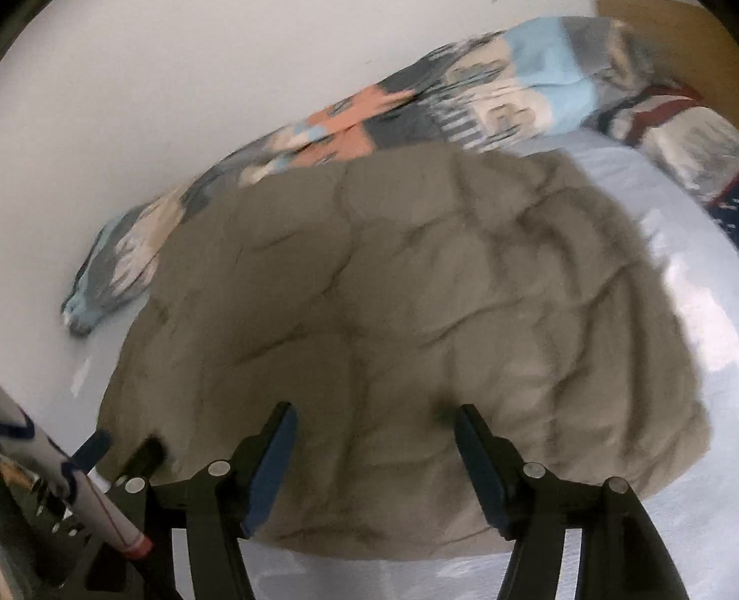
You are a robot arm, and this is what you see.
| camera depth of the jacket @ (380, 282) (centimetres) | 17.6 |
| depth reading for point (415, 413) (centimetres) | 13.0 |
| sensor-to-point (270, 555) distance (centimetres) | 14.3 |
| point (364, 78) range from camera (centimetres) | 75.7 |
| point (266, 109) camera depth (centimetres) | 80.4 |
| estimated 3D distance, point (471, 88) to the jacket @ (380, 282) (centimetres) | 47.6 |
